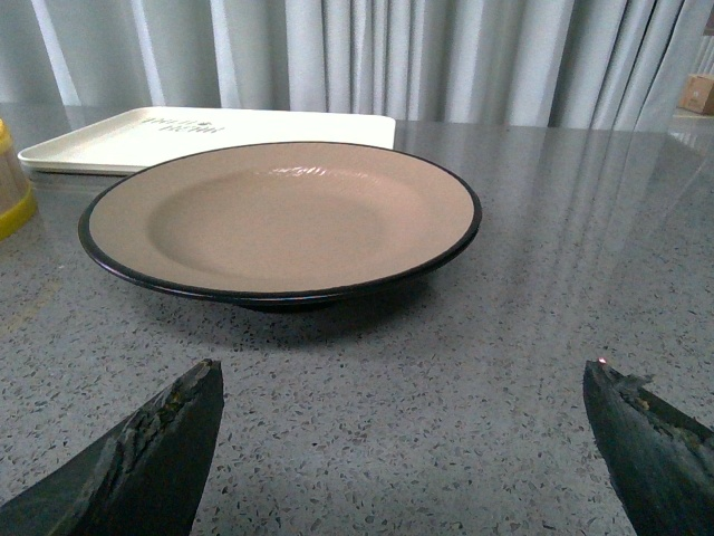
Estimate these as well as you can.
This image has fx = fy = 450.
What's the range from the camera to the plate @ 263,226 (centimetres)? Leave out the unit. 29
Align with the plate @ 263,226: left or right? left
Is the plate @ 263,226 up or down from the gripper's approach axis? down
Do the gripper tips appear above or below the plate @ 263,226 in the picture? below
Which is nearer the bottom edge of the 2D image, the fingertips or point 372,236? the fingertips
